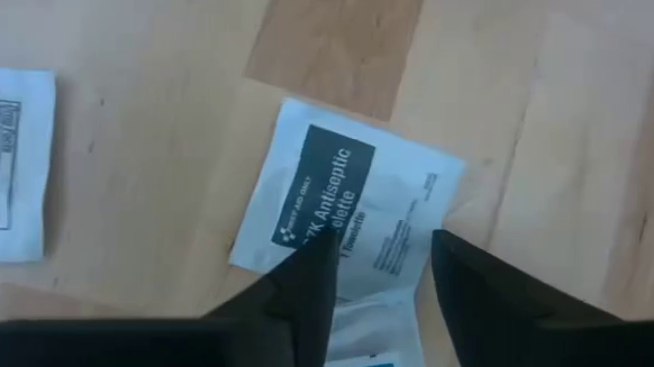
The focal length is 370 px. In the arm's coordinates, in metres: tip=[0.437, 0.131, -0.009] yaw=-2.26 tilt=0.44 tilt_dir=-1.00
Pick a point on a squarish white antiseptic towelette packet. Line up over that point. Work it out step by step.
Squarish white antiseptic towelette packet: at (347, 211)
Where the gripper would land: (385, 242)
Error right in the image ≈ -0.013 m
Error up in the image ≈ 0.009 m
Image right, in the arm's axes = (cos(yaw), sin(yaw)) = (cos(-2.26), sin(-2.26)) = (-0.636, -0.772)
Image up, in the arm's axes = (-sin(yaw), cos(yaw)) = (0.772, -0.636)
Move = error right × image right + error up × image up = -0.013 × (-0.636, -0.772) + 0.009 × (0.772, -0.636) = (0.015, 0.004) m
Target = tip + move = (0.437, 0.131) + (0.015, 0.004) = (0.452, 0.135) m
Length of the move = √(0.015² + 0.004²) = 0.016 m
Lined up before the move (within 0.02 m)? 0.016 < 0.02, so yes
